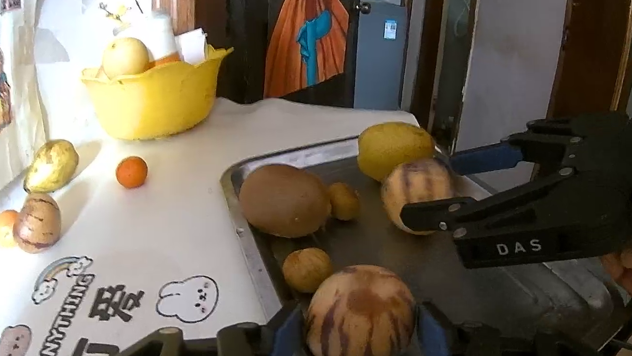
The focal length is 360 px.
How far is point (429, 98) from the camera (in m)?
2.333
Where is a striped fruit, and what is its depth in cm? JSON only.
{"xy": [360, 315], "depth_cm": 14.2}
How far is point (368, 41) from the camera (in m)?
1.689
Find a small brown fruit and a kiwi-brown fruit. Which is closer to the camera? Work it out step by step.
Small brown fruit: at (306, 267), depth ≈ 19.8 cm
Kiwi-brown fruit: at (282, 200), depth ≈ 22.9 cm
Comparison: 19.8 < 22.9
Closer: small brown fruit
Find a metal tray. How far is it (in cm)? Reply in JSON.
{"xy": [569, 296], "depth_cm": 20.5}
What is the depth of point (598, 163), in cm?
14.8
